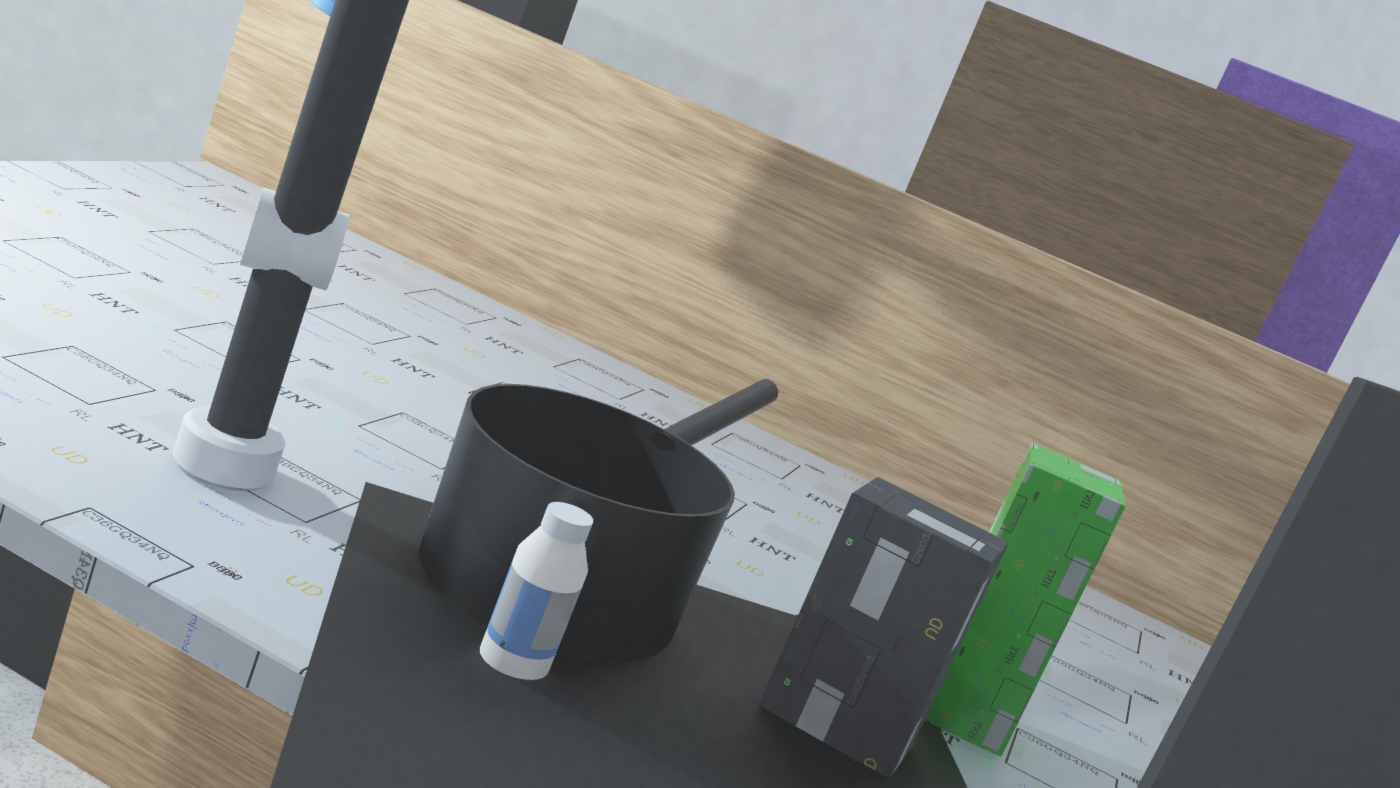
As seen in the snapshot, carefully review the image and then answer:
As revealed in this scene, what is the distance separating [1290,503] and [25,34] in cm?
413.6

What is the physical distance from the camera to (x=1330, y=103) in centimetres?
330.3

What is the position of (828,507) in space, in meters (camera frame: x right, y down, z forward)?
(0.129, 0.114, 1.496)

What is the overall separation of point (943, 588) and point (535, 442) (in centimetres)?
34.2

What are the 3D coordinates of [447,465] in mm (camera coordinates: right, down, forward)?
(-175, 49, 1030)

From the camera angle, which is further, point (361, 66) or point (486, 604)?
point (486, 604)

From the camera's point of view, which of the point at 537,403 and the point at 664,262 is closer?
the point at 537,403

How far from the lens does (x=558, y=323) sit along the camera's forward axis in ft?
5.678

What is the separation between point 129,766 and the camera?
2.035 metres

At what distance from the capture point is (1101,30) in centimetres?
420.0

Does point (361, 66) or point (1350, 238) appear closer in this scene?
point (361, 66)

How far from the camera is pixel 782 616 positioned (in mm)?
1189

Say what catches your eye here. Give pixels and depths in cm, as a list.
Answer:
- bottle (539, 595): 92.1 cm
- pot (620, 539): 96.5 cm

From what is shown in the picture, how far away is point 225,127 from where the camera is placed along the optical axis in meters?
1.839

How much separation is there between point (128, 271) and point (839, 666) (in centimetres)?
78.1

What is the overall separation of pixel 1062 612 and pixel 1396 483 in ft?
1.273

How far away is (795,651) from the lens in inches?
39.80

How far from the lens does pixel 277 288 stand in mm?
1002
